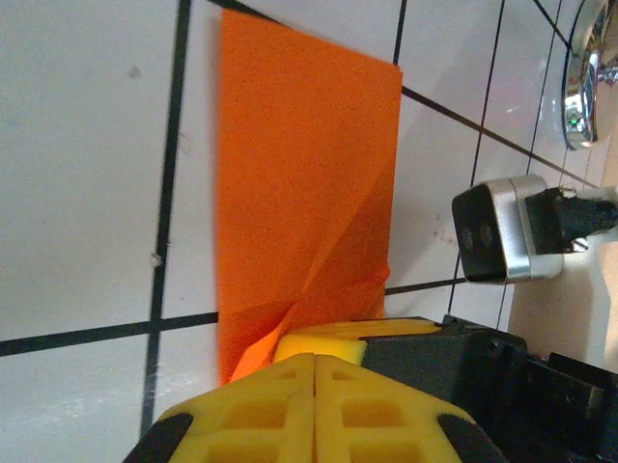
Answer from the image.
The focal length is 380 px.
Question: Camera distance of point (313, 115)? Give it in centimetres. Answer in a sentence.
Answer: The distance from the camera to point (313, 115) is 14.5 centimetres.

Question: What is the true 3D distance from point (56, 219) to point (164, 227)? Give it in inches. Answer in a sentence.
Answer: The segment joining point (56, 219) and point (164, 227) has a length of 1.1 inches.

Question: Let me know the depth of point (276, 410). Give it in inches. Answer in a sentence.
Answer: In this image, the depth of point (276, 410) is roughly 2.8 inches.

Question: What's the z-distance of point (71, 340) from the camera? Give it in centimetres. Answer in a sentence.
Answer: The estimated depth of point (71, 340) from the camera is 10.1 centimetres.

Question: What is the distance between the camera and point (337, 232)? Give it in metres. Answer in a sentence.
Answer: The estimated depth of point (337, 232) from the camera is 0.166 metres.

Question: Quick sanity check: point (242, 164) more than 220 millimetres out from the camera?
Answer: no

